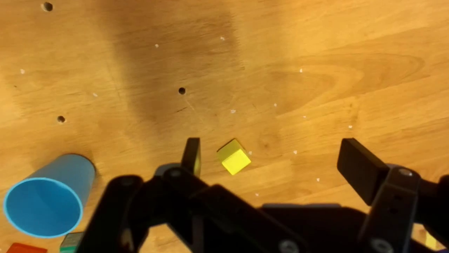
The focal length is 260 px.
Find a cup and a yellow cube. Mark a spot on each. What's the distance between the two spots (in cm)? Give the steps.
Cup: at (46, 199), depth ≈ 32.7 cm
Yellow cube: at (233, 156), depth ≈ 35.9 cm
Difference across the image ≈ 24.3 cm
Depth difference = 35.9 - 32.7 = 3.2 cm
Straight-line distance = √(difference across the image² + depth difference²) = √(24.3² + 3.2²) = 24.5 cm
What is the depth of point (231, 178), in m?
0.395
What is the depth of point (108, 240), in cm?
7.7
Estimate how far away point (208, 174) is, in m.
0.386
